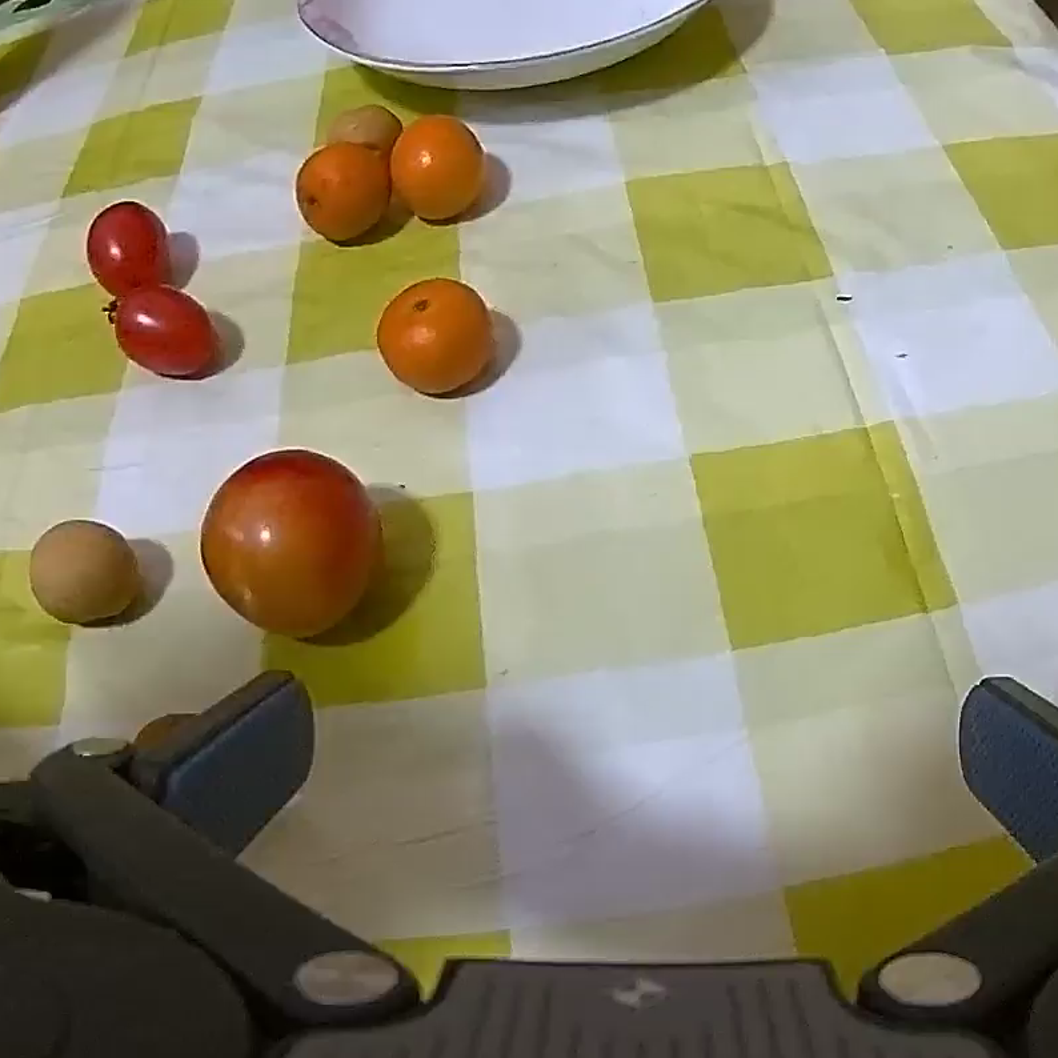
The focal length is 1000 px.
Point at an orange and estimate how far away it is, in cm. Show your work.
Location: (431, 331)
Edges: (397, 295), (478, 376)
Size in the image = sqrt((478 - 397)**2 + (376 - 295)**2) = 115 px
Actual size ~ 3.3 cm
Depth = focal length * actual size / size in the image = 1000 * 3.3 / 115 = 28.7 cm
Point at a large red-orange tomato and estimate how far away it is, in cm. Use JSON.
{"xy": [291, 541], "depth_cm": 21.1}
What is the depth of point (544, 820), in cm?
20.4
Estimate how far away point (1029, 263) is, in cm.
29.6
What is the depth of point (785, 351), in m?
0.28
